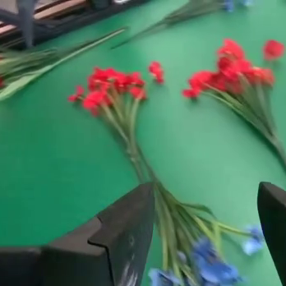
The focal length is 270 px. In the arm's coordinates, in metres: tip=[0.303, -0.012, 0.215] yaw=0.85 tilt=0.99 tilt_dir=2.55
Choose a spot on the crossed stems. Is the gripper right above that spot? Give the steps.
Crossed stems: at (162, 204)
Where the gripper would land: (228, 270)
Offset right in the image ≈ -0.075 m
Offset up in the image ≈ 0.087 m
Image right, in the arm's axes = (cos(yaw), sin(yaw)) = (cos(0.85), sin(0.85)) = (0.660, 0.751)
Image up, in the arm's axes = (-sin(yaw), cos(yaw)) = (-0.751, 0.660)
Move = offset right × image right + offset up × image up = -0.075 × (0.660, 0.751) + 0.087 × (-0.751, 0.660) = (-0.115, 0.001) m
Goal = tip + move = (0.303, -0.012) + (-0.115, 0.001) = (0.188, -0.011) m
Distance to move = √((-0.115)² + 0.001²) = 0.115 m
Lined up (within 0.02 m)? 0.115 ≥ 0.02, so no
